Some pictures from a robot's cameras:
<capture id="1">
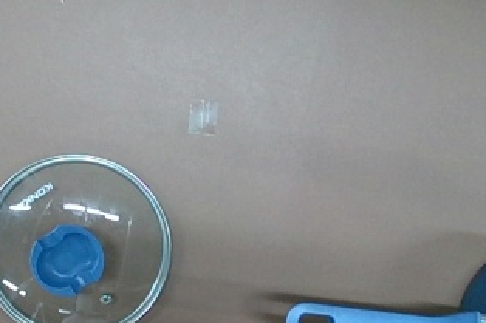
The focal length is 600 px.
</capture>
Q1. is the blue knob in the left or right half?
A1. Left

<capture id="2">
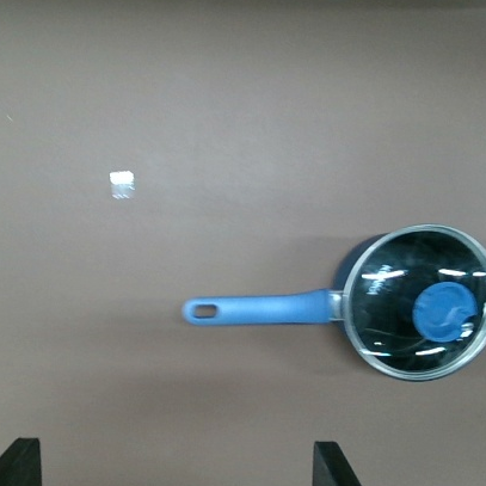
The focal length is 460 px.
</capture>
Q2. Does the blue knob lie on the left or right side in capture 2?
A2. Right

